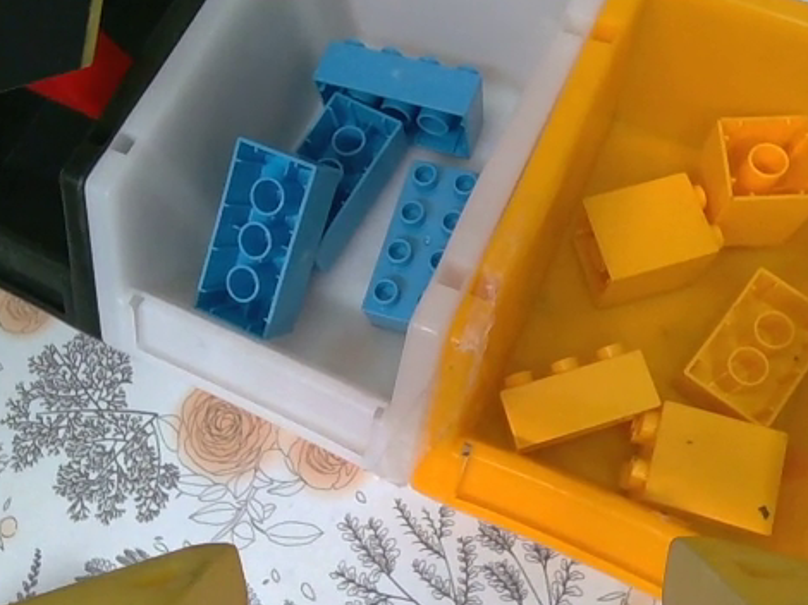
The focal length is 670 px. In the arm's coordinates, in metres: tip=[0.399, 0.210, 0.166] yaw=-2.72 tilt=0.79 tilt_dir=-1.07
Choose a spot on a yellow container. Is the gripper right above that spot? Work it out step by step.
Yellow container: pixel (683, 26)
Spot straight below the gripper: (488, 565)
Error right in the image ≈ 0.071 m
Error up in the image ≈ 0.160 m
Image right, in the arm's axes = (cos(yaw), sin(yaw)) = (cos(-2.72), sin(-2.72)) = (-0.912, -0.409)
Image up, in the arm's axes = (-sin(yaw), cos(yaw)) = (0.409, -0.912)
Move = error right × image right + error up × image up = 0.071 × (-0.912, -0.409) + 0.160 × (0.409, -0.912) = (0.001, -0.175) m
Goal = tip + move = (0.399, 0.210) + (0.001, -0.175) = (0.400, 0.035) m
Length of the move = √(0.001² + (-0.175)²) = 0.175 m
Lined up (within 0.02 m)? 0.175 ≥ 0.02, so no
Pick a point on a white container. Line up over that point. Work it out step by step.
White container: pixel (339, 0)
Spot straight below the gripper: (488, 565)
Error right in the image ≈ -0.051 m
Error up in the image ≈ 0.215 m
Image right, in the arm's axes = (cos(yaw), sin(yaw)) = (cos(-2.72), sin(-2.72)) = (-0.912, -0.409)
Image up, in the arm's axes = (-sin(yaw), cos(yaw)) = (0.409, -0.912)
Move = error right × image right + error up × image up = -0.051 × (-0.912, -0.409) + 0.215 × (0.409, -0.912) = (0.134, -0.175) m
Goal = tip + move = (0.399, 0.210) + (0.134, -0.175) = (0.533, 0.035) m
Length of the move = √(0.134² + (-0.175)²) = 0.220 m
Lined up already (within 0.02 m)? 0.220 ≥ 0.02, so no
